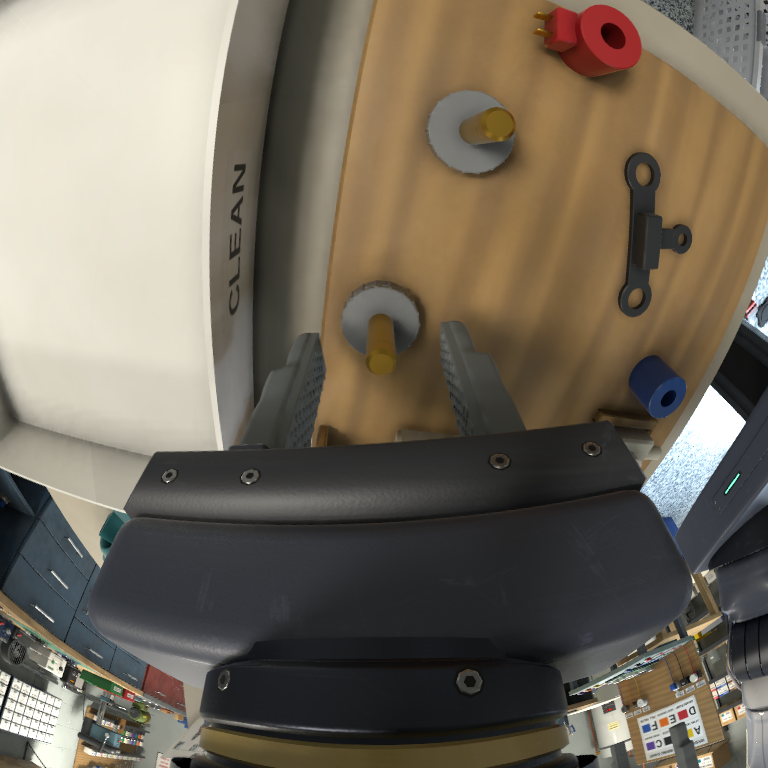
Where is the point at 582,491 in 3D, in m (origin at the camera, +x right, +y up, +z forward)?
(0.037, -0.020, 0.061)

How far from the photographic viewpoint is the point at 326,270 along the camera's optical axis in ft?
0.612

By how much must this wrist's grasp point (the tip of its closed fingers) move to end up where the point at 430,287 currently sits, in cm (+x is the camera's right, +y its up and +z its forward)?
(2.4, 3.2, 2.0)

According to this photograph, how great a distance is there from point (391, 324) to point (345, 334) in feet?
0.082

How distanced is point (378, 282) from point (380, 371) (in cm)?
5.1

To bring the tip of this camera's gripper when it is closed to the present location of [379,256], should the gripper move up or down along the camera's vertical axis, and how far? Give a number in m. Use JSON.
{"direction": "up", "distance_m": 0.045}

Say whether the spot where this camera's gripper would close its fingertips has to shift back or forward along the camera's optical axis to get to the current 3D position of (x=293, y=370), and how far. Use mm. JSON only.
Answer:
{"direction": "back", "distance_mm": 32}

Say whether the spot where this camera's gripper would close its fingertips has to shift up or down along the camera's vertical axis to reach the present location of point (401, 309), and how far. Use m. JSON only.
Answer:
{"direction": "up", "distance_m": 0.019}

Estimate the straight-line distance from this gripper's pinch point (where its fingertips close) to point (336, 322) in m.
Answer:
0.041

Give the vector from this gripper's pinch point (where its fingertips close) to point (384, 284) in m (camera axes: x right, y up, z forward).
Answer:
(0.001, 0.031, 0.013)

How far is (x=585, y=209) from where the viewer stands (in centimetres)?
15.8

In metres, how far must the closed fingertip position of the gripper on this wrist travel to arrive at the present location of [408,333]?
0.026

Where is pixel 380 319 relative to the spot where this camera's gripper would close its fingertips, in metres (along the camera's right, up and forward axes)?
(-0.001, 0.013, 0.008)

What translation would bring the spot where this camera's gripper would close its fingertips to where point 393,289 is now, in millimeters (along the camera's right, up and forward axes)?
(6, 28, 9)

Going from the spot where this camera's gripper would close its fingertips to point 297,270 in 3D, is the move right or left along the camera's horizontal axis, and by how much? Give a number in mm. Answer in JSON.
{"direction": "left", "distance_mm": 44}

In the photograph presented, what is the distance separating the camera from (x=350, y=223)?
165 millimetres

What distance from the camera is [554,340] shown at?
200 mm

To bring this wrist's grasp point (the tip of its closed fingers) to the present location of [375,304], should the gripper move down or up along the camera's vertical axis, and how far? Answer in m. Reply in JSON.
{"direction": "up", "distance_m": 0.021}

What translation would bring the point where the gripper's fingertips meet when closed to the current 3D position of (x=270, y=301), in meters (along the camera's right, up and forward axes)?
(-0.060, 0.028, 0.032)
